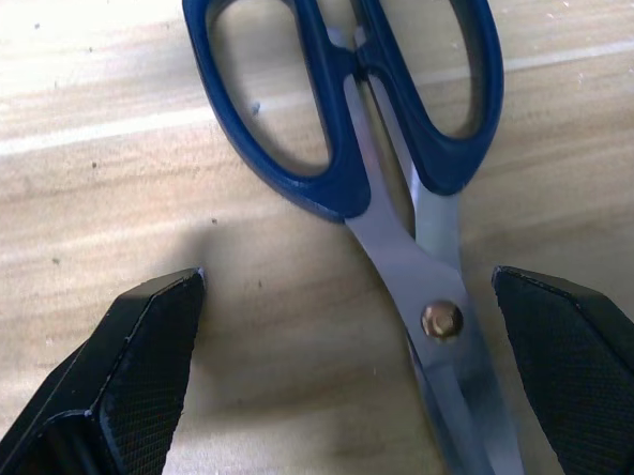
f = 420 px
Q: Calculate the distance from the surface at 75,83 to the blue-handled scissors @ 397,201.
A: 9.7 cm
Q: At what distance from the camera does the surface at 75,83 appear?
A: 12.0 cm
Q: Give me the depth of the blue-handled scissors @ 397,201.
A: 11.5 cm
